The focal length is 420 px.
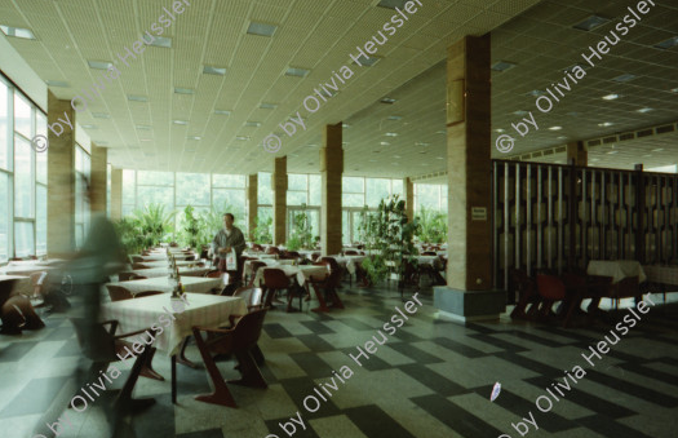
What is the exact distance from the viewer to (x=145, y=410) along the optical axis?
337 cm

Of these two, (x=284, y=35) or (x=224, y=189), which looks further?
(x=224, y=189)

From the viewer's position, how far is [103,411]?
9.31 feet

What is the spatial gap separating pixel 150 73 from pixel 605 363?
8.56m

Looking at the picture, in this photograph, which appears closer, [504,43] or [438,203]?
[504,43]

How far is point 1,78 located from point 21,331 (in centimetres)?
602

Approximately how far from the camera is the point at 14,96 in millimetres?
9815

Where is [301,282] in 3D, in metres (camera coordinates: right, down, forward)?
(-0.66, 1.11, 7.39)

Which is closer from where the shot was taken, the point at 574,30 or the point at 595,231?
the point at 574,30

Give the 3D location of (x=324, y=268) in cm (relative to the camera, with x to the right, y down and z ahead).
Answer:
(-26, 91, 780)

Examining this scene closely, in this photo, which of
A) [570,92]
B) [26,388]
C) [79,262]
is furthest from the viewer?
[570,92]

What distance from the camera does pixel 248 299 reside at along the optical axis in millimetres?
4505

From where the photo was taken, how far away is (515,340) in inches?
215

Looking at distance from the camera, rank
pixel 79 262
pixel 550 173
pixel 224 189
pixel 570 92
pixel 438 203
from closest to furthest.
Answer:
pixel 79 262, pixel 550 173, pixel 570 92, pixel 224 189, pixel 438 203

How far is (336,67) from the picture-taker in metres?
7.80

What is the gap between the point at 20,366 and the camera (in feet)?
14.4

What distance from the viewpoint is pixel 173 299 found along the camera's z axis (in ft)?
12.4

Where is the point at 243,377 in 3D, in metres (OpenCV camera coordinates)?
(-0.88, 1.46, 3.85)

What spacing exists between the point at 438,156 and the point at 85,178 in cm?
1635

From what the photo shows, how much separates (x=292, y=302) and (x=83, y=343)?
5432 millimetres

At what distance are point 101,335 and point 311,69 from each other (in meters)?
6.23

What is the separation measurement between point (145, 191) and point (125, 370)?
17.7 metres

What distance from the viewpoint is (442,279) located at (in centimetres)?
1158
